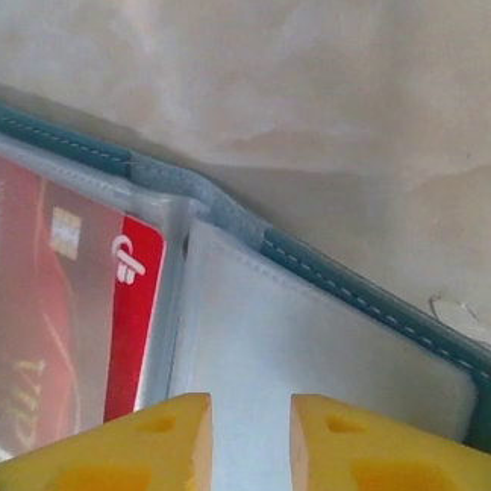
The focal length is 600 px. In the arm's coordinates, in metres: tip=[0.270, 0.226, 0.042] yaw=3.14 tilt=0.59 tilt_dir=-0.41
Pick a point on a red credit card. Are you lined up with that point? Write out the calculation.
Red credit card: pixel (71, 267)
Where the gripper would land: (324, 353)
Offset right in the image: about -0.060 m
Offset up in the image: about 0.010 m
Image right, in the arm's axes = (cos(yaw), sin(yaw)) = (cos(3.14), sin(3.14)) = (-1.000, 0.002)
Image up, in the arm's axes = (-sin(yaw), cos(yaw)) = (-0.002, -1.000)
Move = offset right * image right + offset up * image up = -0.060 * (-1.000, 0.002) + 0.010 * (-0.002, -1.000) = (0.060, -0.010) m
New position = tip + move = (0.270, 0.226) + (0.060, -0.010) = (0.330, 0.216) m
Distance to move = sqrt(0.060^2 + (-0.010)^2) = 0.061 m
Lined up (within 0.02 m)? 0.061 >= 0.02, so no
